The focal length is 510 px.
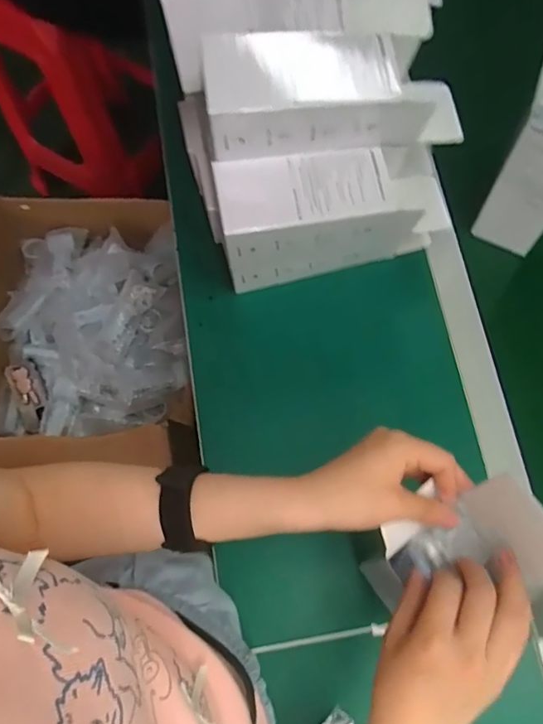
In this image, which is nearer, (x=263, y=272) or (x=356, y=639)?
(x=356, y=639)

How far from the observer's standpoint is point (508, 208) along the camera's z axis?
59.3 centimetres

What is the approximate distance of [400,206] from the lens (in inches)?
19.53

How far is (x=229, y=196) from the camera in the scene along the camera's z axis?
19.68 inches

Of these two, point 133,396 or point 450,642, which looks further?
point 133,396

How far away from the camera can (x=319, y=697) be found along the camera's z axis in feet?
1.400

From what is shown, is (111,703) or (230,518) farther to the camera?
(230,518)

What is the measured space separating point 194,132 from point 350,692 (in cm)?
61.4

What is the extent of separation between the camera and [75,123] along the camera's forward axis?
1.372 m

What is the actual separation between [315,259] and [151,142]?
1.004 metres

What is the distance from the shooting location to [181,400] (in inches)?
44.76

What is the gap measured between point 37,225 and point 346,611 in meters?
1.189

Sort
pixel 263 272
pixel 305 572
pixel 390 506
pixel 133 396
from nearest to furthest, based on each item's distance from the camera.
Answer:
pixel 390 506 → pixel 305 572 → pixel 263 272 → pixel 133 396

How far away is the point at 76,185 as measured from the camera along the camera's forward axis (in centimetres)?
152.2

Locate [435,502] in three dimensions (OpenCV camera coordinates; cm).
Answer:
(11.1, 9.5, 32.6)

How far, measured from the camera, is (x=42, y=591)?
0.199 metres

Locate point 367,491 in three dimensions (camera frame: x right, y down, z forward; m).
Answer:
(0.062, 0.084, 0.315)

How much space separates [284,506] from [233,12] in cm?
45.0

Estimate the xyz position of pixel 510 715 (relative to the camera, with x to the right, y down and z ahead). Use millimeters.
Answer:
(256, 378, 476)

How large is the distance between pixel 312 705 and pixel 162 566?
0.629ft

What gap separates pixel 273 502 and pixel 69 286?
1.034m

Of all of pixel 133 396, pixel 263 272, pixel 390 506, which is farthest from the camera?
pixel 133 396

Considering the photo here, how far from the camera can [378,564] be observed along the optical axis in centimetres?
47.2
